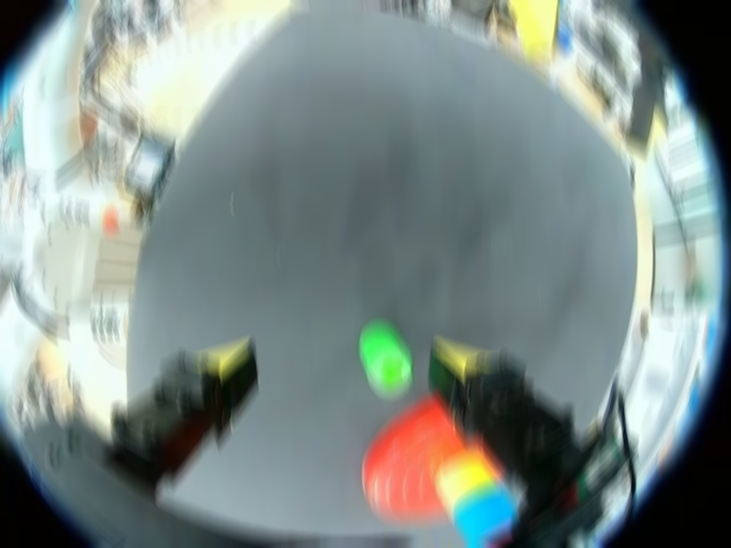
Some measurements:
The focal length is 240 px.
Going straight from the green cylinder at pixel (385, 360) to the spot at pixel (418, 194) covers 12.1 cm.
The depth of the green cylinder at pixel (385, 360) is 11.3 cm.
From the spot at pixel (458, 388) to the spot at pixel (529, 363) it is 16.0 cm.
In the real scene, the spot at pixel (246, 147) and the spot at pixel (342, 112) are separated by 8.7 cm, point to point.
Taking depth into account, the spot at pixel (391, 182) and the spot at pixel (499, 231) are 9.7 cm apart.
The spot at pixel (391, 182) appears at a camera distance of 17.1 cm.
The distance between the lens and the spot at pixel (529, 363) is 16.2 cm.
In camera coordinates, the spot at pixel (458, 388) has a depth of 7.1 cm.
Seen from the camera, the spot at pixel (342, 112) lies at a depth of 17.5 cm.
